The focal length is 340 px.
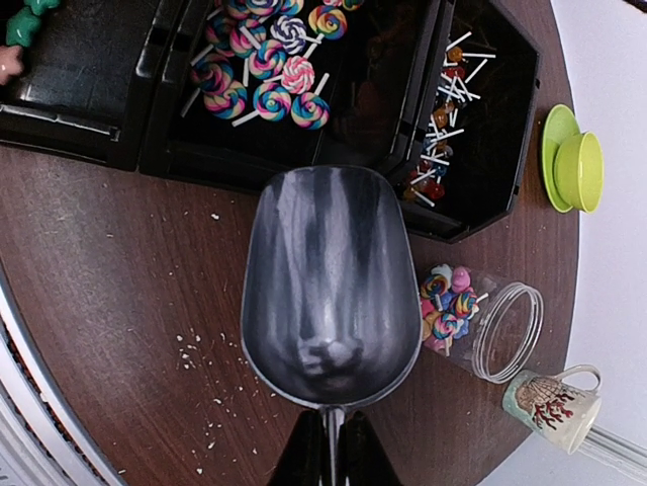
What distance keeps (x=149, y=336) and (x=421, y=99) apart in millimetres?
226

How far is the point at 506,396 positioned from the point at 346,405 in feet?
1.596

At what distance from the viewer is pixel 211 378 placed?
0.232 metres

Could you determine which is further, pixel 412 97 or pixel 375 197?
pixel 412 97

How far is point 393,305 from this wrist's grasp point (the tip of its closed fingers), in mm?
40

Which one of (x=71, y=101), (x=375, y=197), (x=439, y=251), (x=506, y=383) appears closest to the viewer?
(x=375, y=197)

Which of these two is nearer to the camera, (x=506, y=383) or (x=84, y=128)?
(x=84, y=128)

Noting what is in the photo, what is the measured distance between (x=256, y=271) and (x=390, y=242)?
1.71 inches

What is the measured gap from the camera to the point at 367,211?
11.1 cm

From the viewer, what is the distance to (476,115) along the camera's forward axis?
259mm

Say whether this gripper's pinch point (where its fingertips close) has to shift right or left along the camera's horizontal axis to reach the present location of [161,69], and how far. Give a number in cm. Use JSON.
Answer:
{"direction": "left", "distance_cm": 6.6}

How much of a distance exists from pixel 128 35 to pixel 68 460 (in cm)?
31.9

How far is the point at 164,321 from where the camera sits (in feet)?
0.691

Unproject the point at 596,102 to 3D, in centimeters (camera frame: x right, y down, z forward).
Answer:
(42.6, -21.9, 39.8)

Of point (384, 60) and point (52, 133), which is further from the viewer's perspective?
point (384, 60)

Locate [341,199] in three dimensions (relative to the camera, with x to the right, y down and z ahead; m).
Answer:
(0.004, -0.013, 0.112)

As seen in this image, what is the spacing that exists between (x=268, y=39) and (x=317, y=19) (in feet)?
0.126

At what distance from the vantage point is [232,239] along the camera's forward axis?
22.5 centimetres

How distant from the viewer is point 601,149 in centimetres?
37.8

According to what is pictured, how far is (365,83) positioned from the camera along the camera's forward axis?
0.195 meters

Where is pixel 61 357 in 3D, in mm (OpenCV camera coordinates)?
(-185, 81, 177)

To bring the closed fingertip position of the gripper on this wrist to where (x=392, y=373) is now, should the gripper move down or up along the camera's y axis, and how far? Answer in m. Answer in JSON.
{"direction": "up", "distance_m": 0.017}

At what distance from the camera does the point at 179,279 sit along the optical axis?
212mm

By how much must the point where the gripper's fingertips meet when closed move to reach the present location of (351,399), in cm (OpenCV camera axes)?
(0.4, -1.2, -0.6)

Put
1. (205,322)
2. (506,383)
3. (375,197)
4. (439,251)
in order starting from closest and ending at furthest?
(375,197), (205,322), (439,251), (506,383)

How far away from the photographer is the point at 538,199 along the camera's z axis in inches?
15.58

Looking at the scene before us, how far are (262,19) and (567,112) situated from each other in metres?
0.438
